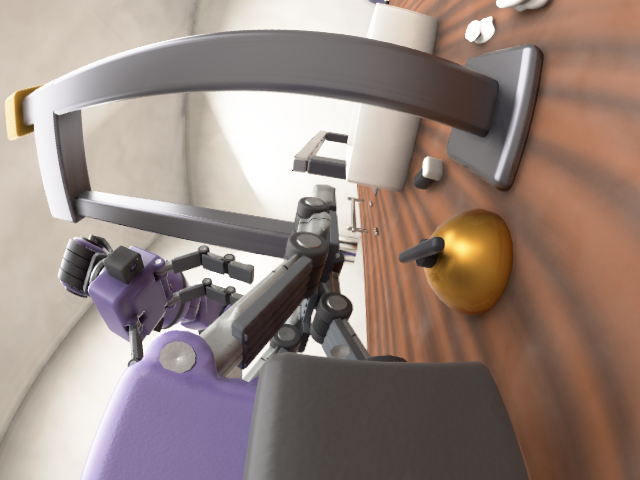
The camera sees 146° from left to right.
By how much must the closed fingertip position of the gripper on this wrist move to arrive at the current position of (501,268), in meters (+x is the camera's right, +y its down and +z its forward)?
(0.103, 0.010, -0.042)

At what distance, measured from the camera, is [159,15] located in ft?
3.718

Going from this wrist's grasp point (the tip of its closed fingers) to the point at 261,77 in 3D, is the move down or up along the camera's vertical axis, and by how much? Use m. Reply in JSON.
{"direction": "up", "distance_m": 0.106}

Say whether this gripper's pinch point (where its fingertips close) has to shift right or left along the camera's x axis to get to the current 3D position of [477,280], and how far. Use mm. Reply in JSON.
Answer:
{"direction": "right", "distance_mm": 91}

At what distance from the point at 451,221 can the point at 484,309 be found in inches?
2.31

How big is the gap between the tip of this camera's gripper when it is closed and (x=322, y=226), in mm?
54

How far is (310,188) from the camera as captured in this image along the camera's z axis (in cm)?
238.6

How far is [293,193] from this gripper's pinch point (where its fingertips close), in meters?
2.337

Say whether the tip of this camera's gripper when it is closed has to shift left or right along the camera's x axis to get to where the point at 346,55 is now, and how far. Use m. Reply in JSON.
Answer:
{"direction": "right", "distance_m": 0.019}

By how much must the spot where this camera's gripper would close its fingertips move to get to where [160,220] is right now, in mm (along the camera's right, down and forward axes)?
(-146, -24, 48)

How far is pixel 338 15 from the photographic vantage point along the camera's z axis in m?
1.516

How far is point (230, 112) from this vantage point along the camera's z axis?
6.739ft

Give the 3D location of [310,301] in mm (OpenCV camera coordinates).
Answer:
(-4, 27, 108)

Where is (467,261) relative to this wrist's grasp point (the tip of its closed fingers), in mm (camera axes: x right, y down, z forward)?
(85, 6, -32)

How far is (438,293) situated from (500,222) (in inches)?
2.34

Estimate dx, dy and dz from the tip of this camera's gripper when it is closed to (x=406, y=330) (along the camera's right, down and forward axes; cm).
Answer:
(10.0, 9.4, 10.1)

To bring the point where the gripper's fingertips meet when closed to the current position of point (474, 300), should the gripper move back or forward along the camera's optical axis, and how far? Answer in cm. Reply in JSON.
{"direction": "back", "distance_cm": 3.1}

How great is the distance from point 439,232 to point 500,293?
0.054 m

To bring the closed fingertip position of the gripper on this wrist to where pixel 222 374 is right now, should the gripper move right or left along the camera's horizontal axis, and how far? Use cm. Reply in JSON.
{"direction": "left", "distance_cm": 1.9}

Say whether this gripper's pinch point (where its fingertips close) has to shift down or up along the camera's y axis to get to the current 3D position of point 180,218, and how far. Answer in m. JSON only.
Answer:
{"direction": "up", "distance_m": 0.025}
